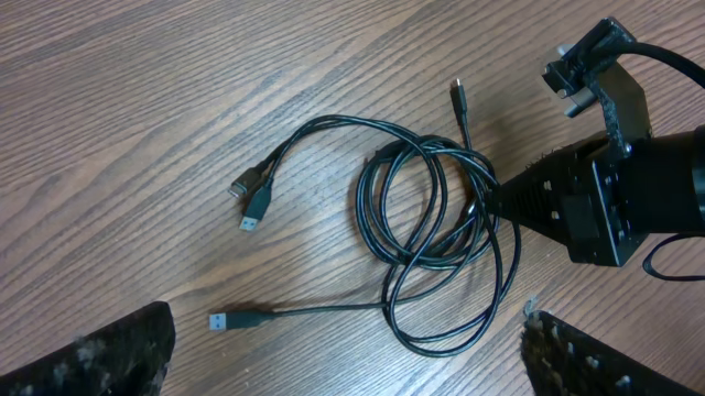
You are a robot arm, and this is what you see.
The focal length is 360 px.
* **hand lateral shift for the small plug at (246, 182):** left by 8.6 centimeters
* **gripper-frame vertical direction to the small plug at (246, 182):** down
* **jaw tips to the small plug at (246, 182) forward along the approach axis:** 19.4 centimeters
